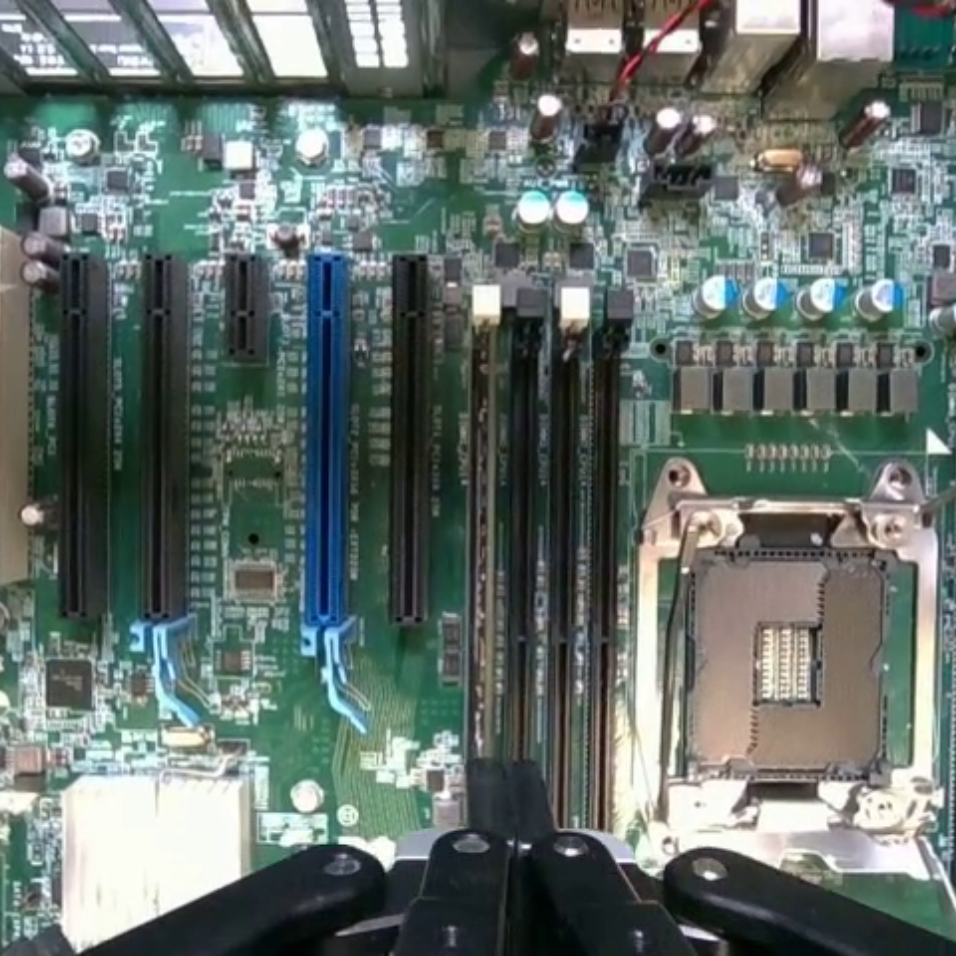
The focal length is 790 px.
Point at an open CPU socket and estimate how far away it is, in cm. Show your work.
Position in the image: (785, 668)
Opposite edges: (629, 664), (936, 669)
Size in pixels = √((936 - 629)² + (669 - 664)²) = 307 px
Real size ≈ 7.9 cm
Distance = focal length · real size / size in pixels = 790 · 7.9 / 307 = 20.3 cm
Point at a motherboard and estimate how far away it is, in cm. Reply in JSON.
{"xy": [253, 518], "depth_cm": 20.1}
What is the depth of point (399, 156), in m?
0.199
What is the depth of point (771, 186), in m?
0.198
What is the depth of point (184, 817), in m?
0.194
